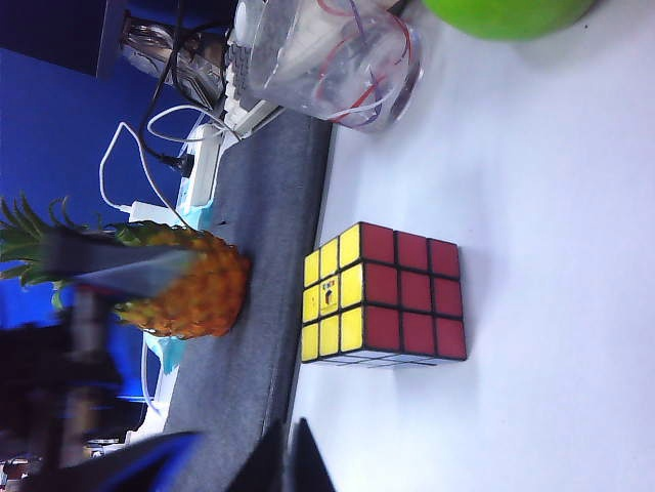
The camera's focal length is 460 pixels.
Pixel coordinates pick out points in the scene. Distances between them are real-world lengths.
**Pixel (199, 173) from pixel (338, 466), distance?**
around 53.9 centimetres

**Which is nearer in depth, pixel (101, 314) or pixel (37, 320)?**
pixel (101, 314)

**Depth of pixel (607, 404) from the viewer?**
around 16.0 centimetres

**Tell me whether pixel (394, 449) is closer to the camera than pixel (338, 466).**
yes

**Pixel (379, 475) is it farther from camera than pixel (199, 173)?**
no

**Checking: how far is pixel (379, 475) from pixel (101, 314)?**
around 18.1 centimetres

